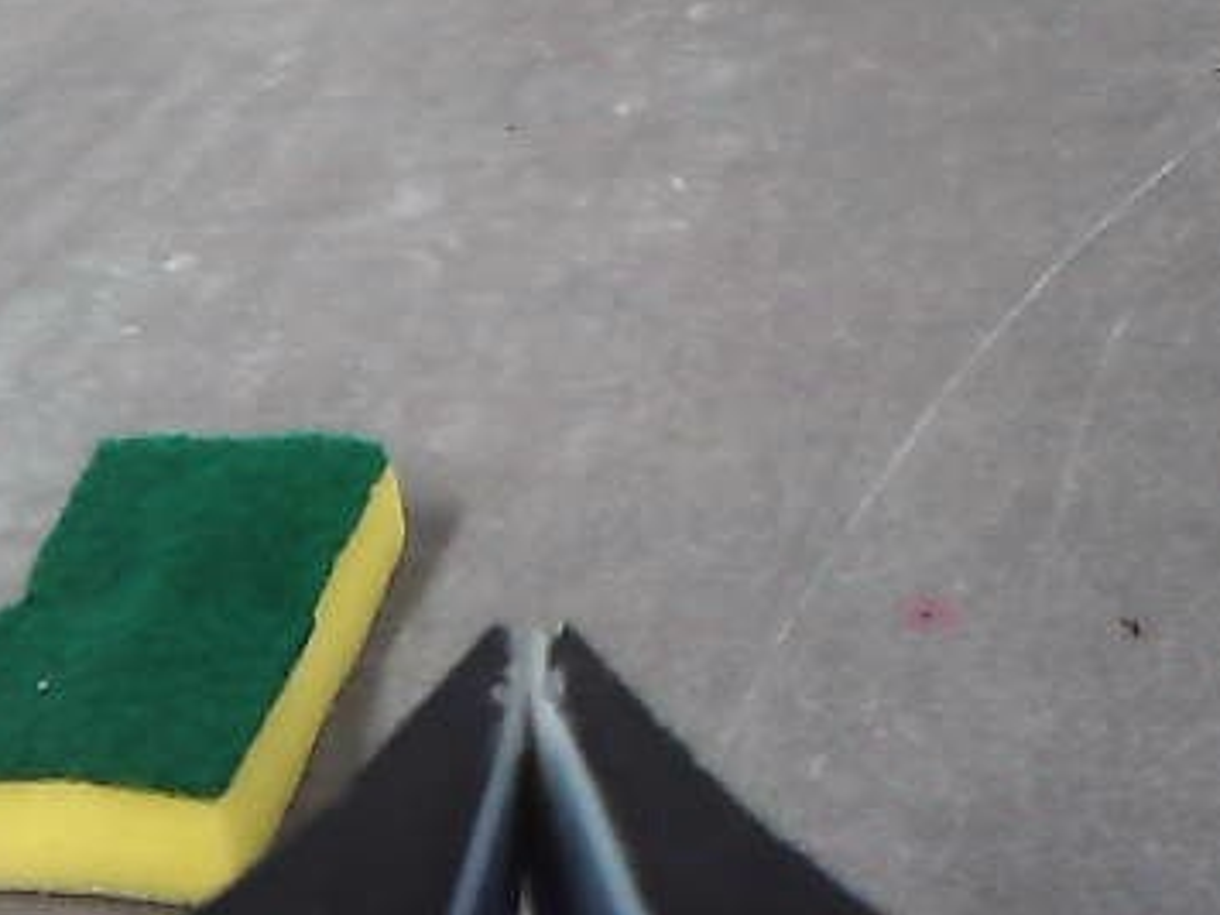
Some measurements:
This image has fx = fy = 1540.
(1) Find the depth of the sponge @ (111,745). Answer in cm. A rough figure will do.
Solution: 26 cm.
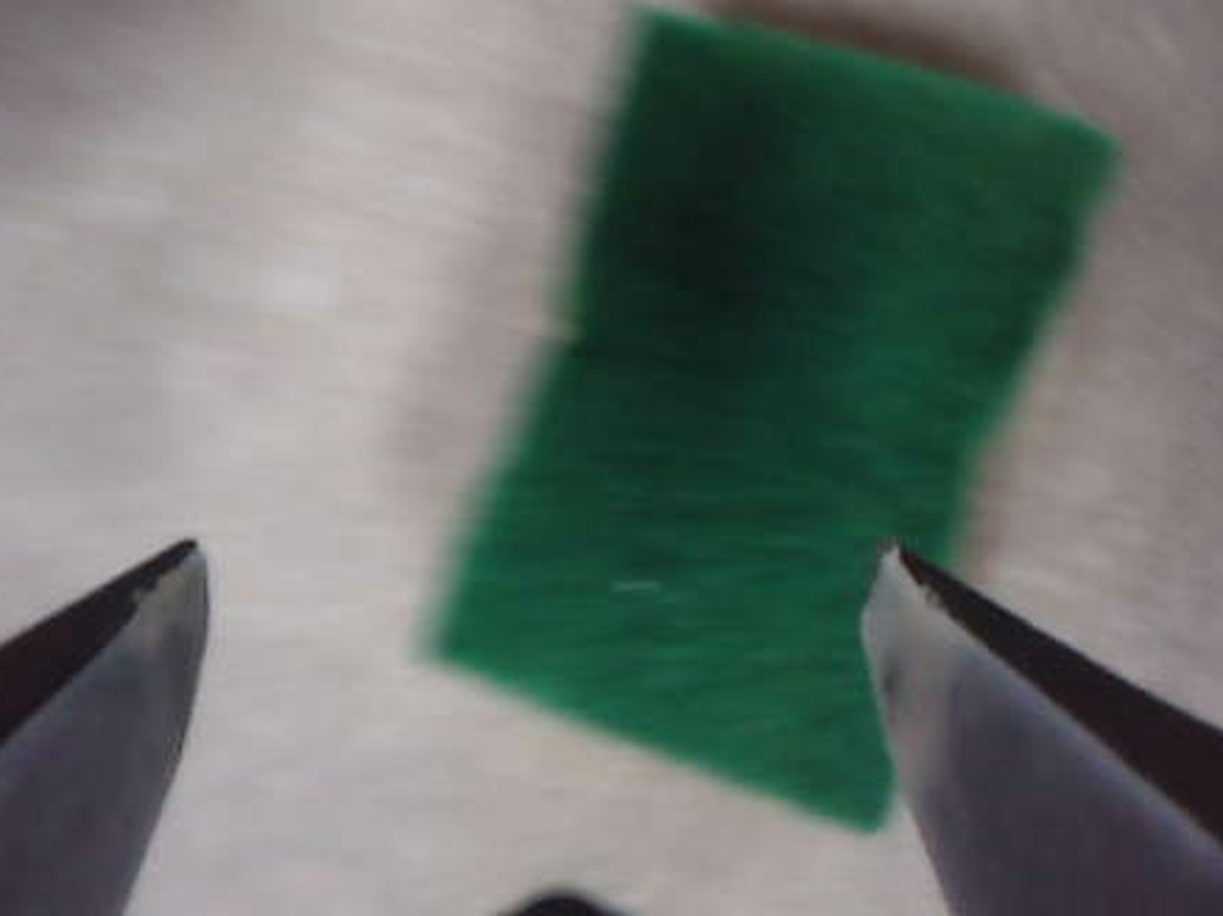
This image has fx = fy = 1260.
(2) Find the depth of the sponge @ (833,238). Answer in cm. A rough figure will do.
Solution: 18 cm.
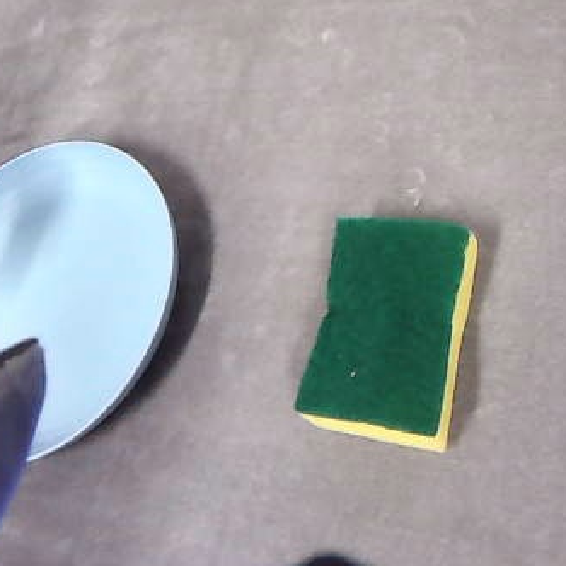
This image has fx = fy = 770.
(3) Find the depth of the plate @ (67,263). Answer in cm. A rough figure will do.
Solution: 48 cm.
